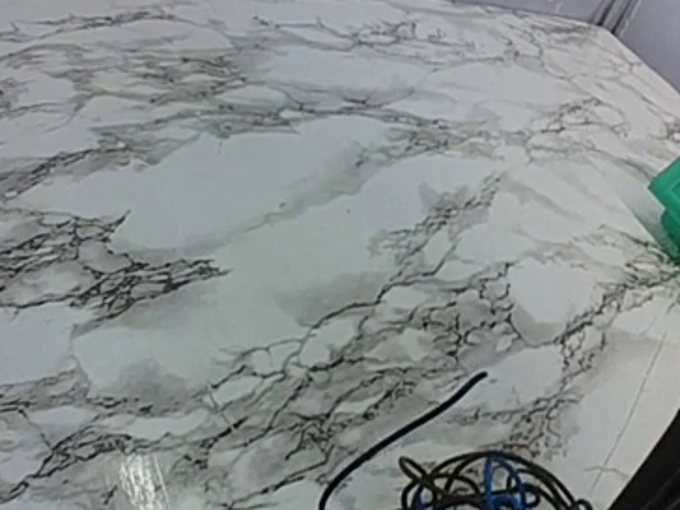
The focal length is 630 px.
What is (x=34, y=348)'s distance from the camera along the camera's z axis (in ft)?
0.736

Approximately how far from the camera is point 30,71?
13.75 inches

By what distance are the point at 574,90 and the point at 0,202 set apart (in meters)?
0.460

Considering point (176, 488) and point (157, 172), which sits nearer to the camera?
point (176, 488)

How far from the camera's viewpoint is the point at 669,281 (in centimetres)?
35.9

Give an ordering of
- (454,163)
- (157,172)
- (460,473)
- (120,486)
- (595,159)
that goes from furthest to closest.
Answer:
(595,159) > (454,163) > (157,172) > (460,473) > (120,486)

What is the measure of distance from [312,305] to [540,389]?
110mm

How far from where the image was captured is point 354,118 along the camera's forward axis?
38.9 cm

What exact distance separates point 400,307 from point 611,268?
0.148 meters

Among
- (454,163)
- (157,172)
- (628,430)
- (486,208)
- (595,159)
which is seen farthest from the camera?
(595,159)

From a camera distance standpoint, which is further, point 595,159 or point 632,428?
point 595,159

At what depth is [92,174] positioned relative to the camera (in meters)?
0.299

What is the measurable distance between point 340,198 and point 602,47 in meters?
0.473

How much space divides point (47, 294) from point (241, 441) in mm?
103

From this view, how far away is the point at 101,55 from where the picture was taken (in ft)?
1.240

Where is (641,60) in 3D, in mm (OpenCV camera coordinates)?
(380, -253, 716)

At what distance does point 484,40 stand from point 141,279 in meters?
0.413

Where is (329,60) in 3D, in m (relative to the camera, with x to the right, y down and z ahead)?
(-0.008, -0.138, 0.436)

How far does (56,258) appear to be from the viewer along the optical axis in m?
0.258

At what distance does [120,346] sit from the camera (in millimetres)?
236

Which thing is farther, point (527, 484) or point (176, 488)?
point (527, 484)

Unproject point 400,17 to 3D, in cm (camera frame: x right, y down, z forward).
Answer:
(5.2, -21.0, 53.0)

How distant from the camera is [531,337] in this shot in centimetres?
29.4
